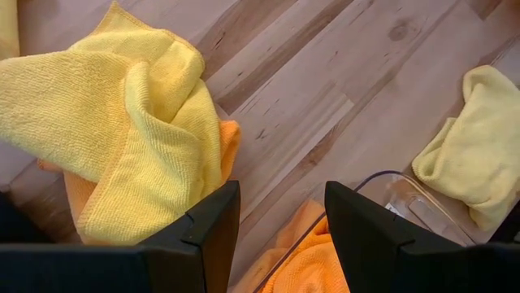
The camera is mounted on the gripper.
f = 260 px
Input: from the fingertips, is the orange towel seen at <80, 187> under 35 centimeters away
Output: yes
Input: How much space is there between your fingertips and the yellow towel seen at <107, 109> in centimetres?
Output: 19.1 centimeters
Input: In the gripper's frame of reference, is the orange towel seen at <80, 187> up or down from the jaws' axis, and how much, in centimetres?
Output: 5.1 centimeters down
